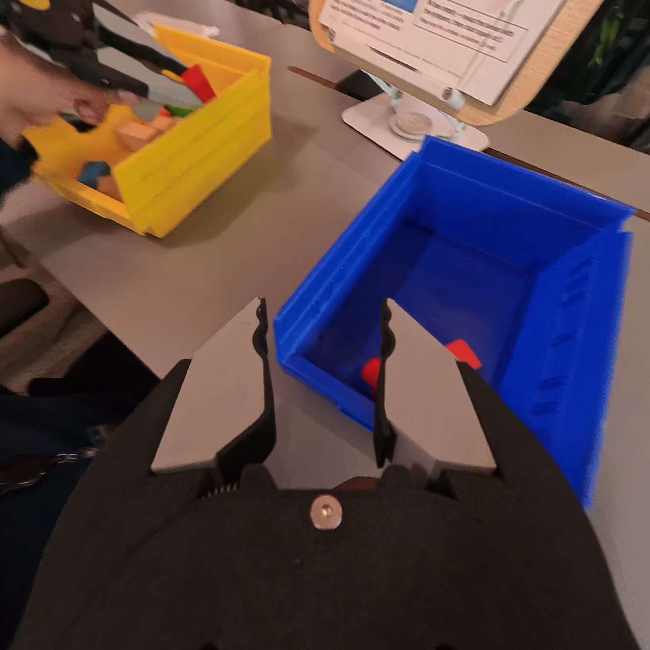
**Question:** What's the distance to the blue box seen at (527, 218) from the camera position?
A) 31 cm
B) 61 cm
**Answer:** A

**Question:** Using depth, how far is the surface at (61, 308) from the blue box seen at (527, 218)?
A) 163 cm
B) 639 cm
C) 323 cm
**Answer:** A

**Question:** What's the camera depth reading for the surface at (147, 334)?
A) 58 cm
B) 30 cm
C) 16 cm
**Answer:** B

**Question:** Of the two, the surface at (94, 16) and the surface at (603, 31), which one is farther back?
A) the surface at (603, 31)
B) the surface at (94, 16)
**Answer:** A

**Question:** How far away from the viewer does the surface at (61, 308) sit?
A) 118 cm
B) 237 cm
C) 29 cm
D) 59 cm
**Answer:** A

**Question:** How far does the surface at (81, 562) lie from the point of view of this shot?
A) 5 cm
B) 24 cm
C) 8 cm
D) 14 cm
**Answer:** A

**Question:** Can you tell if the surface at (412, 474) is more than 3.6 cm away from the camera?
A) Yes
B) No
**Answer:** A

